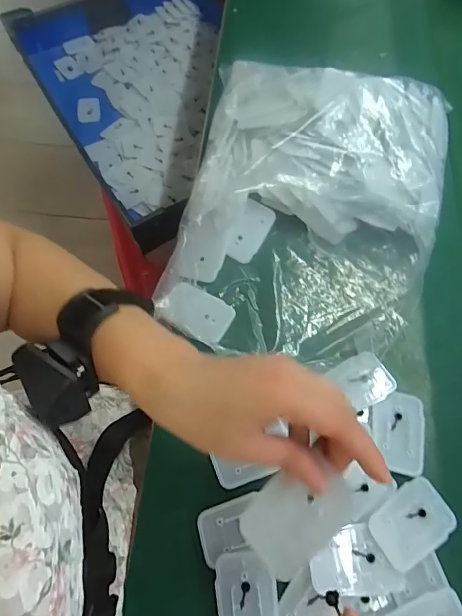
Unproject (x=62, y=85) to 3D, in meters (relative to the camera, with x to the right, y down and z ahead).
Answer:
(-0.363, -0.480, 0.862)

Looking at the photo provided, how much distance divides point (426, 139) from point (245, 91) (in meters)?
0.207

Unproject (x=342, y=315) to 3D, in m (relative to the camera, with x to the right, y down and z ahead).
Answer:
(0.110, 0.008, 0.393)

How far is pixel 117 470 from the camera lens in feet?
1.176

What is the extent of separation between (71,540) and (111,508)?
0.392 ft

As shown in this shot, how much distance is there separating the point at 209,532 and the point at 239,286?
8.82 inches

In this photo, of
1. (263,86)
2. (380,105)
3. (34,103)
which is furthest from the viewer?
(34,103)

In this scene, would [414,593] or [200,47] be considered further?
[200,47]

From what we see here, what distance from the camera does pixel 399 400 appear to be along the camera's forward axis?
35.6 cm

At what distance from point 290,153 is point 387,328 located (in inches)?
7.86

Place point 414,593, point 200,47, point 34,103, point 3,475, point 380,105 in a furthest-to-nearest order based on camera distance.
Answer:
point 34,103 → point 200,47 → point 380,105 → point 414,593 → point 3,475

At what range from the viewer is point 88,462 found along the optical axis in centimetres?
34.5

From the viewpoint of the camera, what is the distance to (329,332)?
0.387 m

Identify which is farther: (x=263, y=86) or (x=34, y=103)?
(x=34, y=103)

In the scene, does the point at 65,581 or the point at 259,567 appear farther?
the point at 259,567

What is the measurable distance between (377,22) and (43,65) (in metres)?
0.694

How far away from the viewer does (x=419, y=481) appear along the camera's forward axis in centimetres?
33.0

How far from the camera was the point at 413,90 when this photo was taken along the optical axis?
42.2 centimetres

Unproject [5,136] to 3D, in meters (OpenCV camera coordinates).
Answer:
(-0.785, -0.600, 1.399)

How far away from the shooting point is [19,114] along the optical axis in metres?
1.425

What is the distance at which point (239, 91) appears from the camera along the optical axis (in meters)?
0.455

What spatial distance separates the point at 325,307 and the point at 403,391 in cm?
10.5

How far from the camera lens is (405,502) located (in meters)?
0.321
